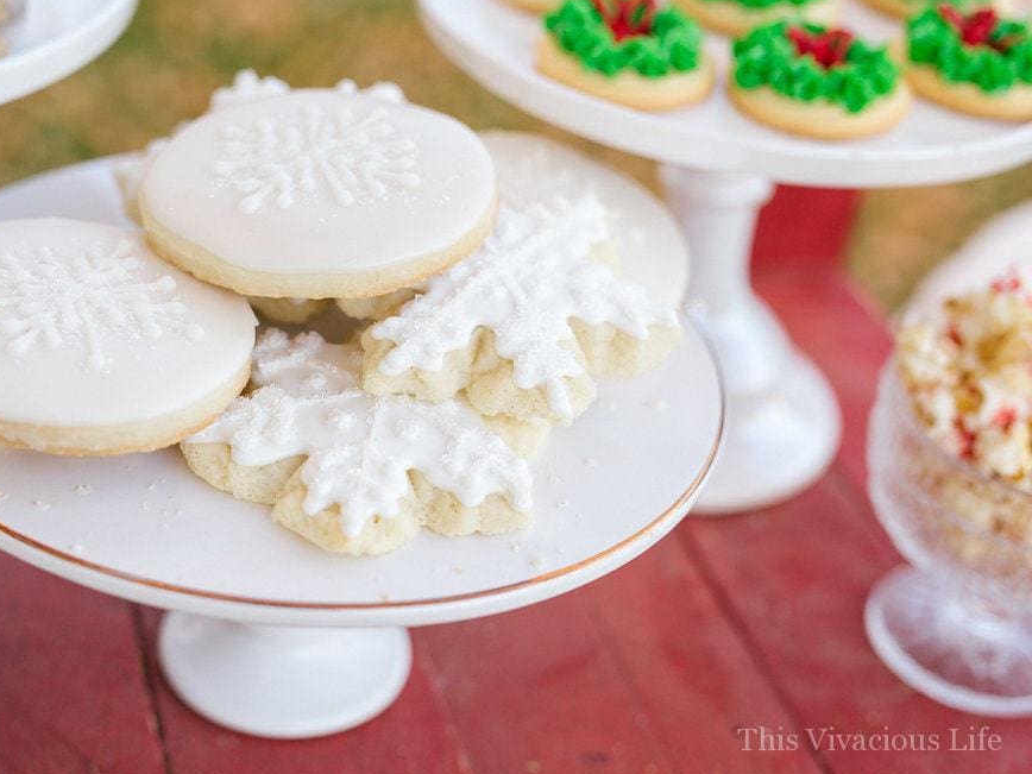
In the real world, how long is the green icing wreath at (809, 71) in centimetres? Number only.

5.0

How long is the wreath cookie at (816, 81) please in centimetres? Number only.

5.4

